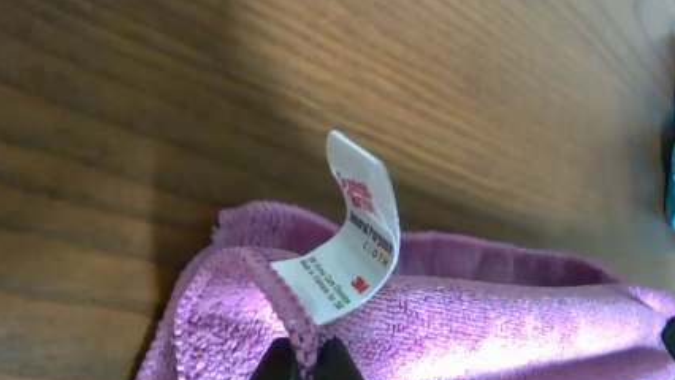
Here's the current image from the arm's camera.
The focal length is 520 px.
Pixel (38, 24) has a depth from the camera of 11.8 cm.
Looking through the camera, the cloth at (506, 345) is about 20.8 cm away.
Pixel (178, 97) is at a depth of 14.5 cm.
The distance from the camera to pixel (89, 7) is 12.6 cm.
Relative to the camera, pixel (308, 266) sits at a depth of 12.5 cm.
